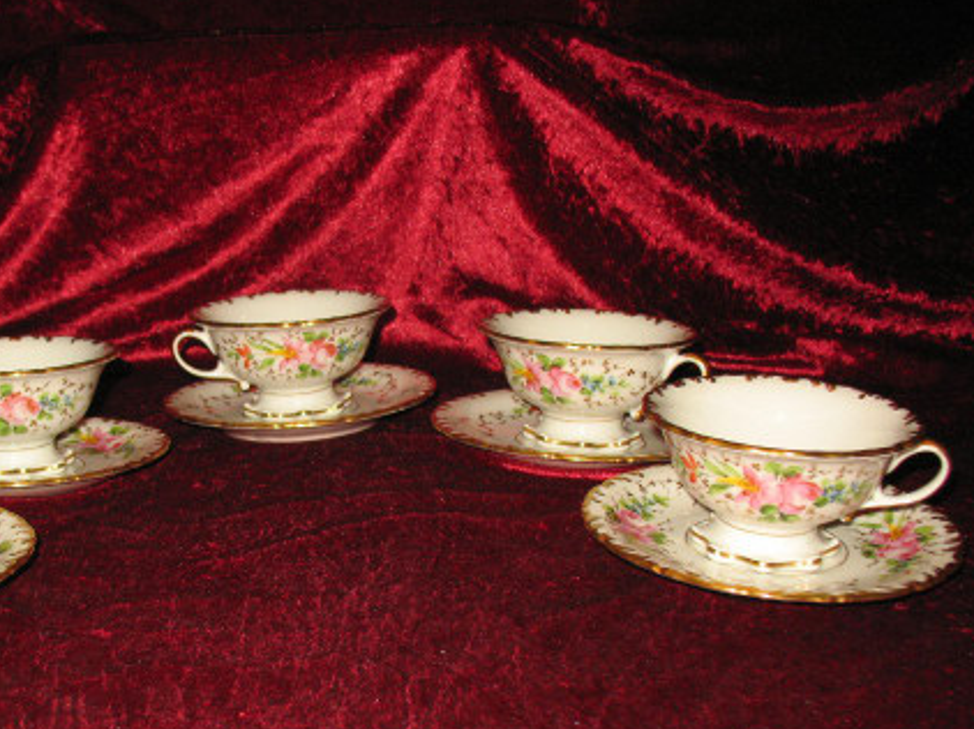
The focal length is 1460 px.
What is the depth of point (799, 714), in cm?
46.1
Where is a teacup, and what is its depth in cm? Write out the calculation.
Position in the image: (785, 464)
Endpoints: (670, 455), (947, 474)
Size in the image = √((947 − 670)² + (474 − 455)²) = 278 px
Actual size ≈ 10.3 cm
Depth = focal length × actual size ÷ size in the image = 1460 × 10.3 ÷ 278 = 54.1 cm
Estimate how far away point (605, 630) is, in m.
0.511
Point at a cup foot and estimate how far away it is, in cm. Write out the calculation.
Position in the image: (767, 550)
Endpoints: (688, 540), (845, 557)
Size in the image = √((845 − 688)² + (557 − 540)²) = 158 px
Actual size ≈ 5.8 cm
Depth = focal length × actual size ÷ size in the image = 1460 × 5.8 ÷ 158 = 53.6 cm
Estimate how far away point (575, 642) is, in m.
0.504
